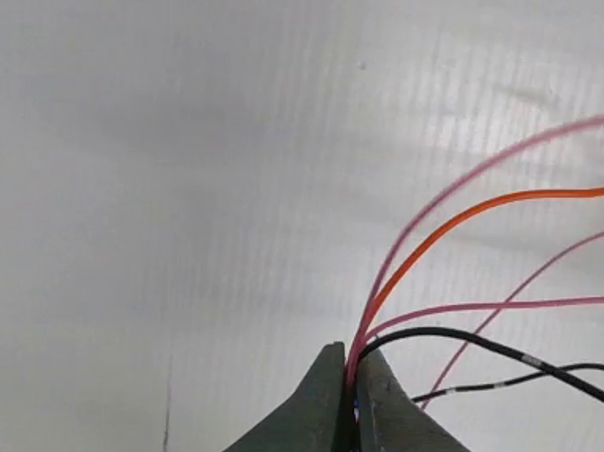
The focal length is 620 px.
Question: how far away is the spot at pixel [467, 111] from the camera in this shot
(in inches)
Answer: about 8.6 in

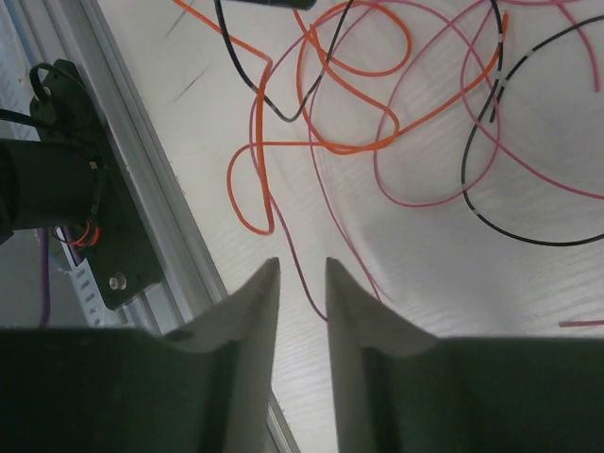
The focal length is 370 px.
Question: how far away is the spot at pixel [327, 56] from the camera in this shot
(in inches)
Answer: about 7.4 in

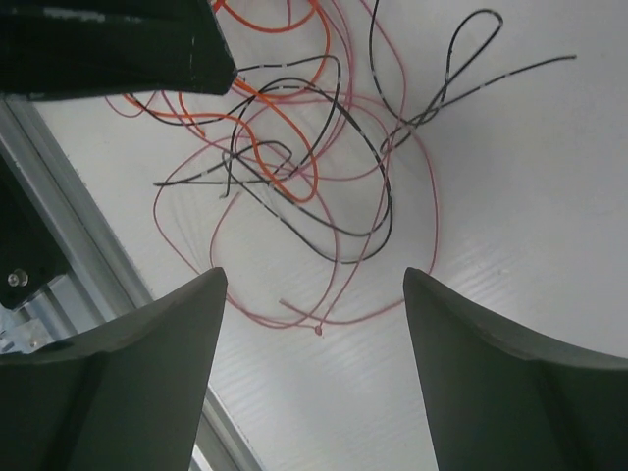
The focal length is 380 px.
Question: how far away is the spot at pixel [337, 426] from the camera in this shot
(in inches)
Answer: about 10.0 in

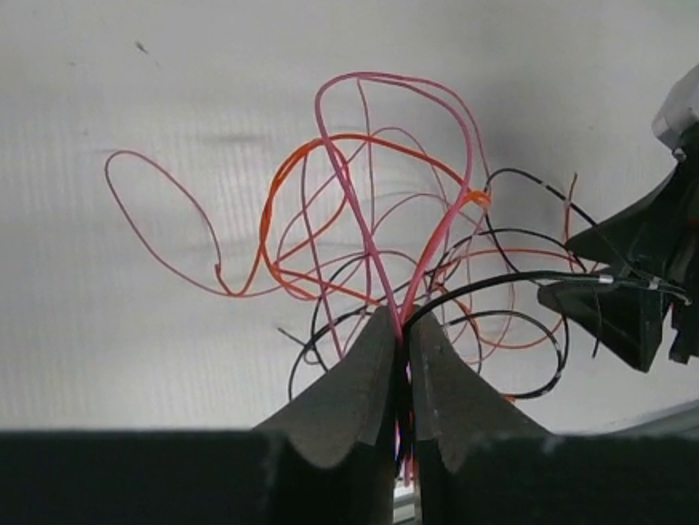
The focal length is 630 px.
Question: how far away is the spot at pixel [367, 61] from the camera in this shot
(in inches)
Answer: about 14.1 in

